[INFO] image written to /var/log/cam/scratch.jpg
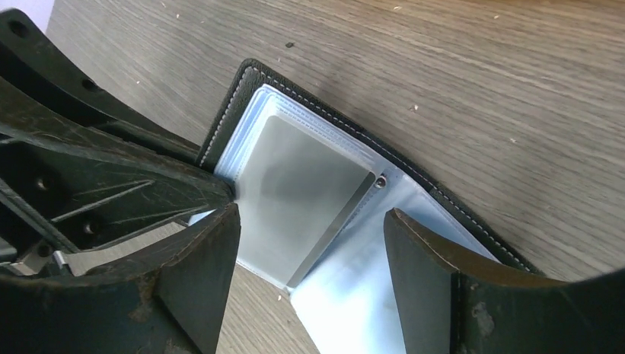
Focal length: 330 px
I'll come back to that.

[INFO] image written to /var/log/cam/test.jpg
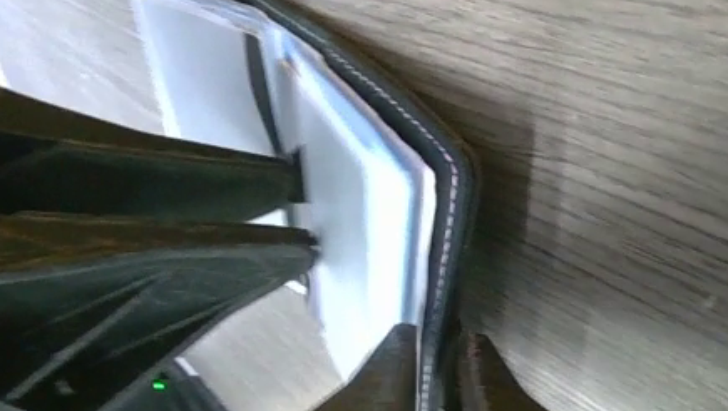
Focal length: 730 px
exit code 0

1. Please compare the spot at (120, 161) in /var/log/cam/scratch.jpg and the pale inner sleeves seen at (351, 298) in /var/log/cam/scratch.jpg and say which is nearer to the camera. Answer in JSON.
{"result": "spot at (120, 161) in /var/log/cam/scratch.jpg"}
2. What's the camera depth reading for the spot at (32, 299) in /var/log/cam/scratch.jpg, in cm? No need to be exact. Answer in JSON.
{"result_cm": 4}
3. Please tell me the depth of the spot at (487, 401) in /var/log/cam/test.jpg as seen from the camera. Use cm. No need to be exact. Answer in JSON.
{"result_cm": 10}
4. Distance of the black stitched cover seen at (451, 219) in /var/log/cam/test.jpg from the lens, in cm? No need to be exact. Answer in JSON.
{"result_cm": 14}
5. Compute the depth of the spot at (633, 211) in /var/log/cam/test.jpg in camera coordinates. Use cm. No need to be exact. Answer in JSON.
{"result_cm": 11}
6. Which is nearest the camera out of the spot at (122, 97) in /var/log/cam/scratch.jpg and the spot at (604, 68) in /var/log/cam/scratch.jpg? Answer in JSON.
{"result": "spot at (604, 68) in /var/log/cam/scratch.jpg"}
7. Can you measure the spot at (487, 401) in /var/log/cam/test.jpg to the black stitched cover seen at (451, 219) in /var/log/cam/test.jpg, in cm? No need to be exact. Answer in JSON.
{"result_cm": 5}
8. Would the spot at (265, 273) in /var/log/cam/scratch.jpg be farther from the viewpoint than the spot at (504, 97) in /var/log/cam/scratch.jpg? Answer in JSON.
{"result": true}
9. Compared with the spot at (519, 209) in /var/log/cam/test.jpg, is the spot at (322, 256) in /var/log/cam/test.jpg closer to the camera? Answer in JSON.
{"result": false}
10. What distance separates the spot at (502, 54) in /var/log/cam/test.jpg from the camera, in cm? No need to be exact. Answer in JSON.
{"result_cm": 13}
